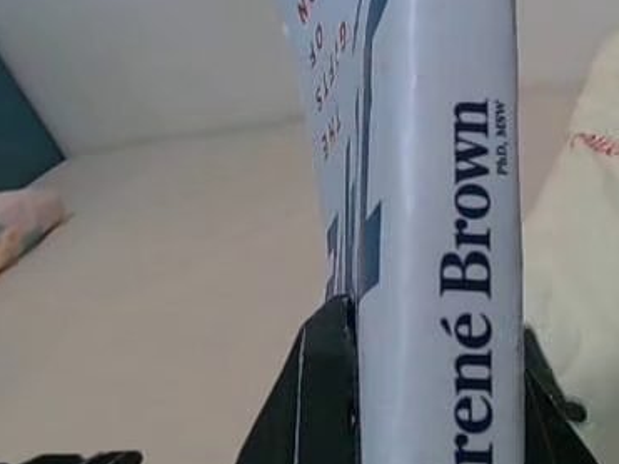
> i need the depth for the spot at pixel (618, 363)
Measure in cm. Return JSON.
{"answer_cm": 41.4}
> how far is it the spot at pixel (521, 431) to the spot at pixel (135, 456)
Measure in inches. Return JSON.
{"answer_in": 16.8}
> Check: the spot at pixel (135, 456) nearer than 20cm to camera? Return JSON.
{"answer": false}
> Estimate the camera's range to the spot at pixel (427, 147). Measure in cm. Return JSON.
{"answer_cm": 6.4}
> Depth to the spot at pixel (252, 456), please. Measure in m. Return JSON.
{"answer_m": 0.074}
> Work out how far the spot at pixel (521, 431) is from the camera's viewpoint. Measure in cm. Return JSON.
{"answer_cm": 6.2}
